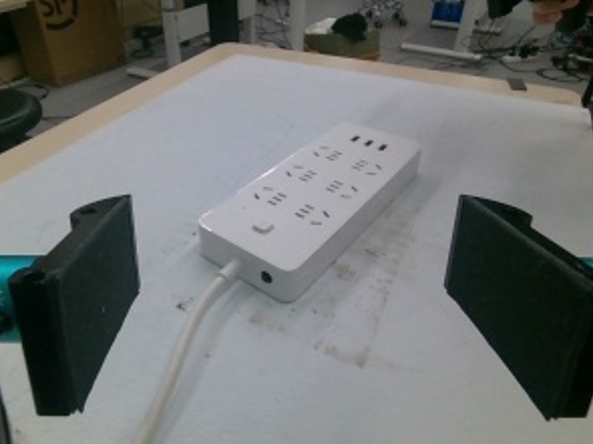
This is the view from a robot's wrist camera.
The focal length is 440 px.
- the power strip seen at 312,203 distance from lens: 33.1 centimeters
- point 280,408 distance from lens: 22.7 centimeters
- point 306,410 distance from lens: 22.8 centimeters
- point 183,408 distance from lens: 22.2 centimeters
- point 147,328 distance from lens: 26.3 centimeters
- point 270,246 distance from lens: 28.9 centimeters
- point 210,334 depth: 26.3 centimeters
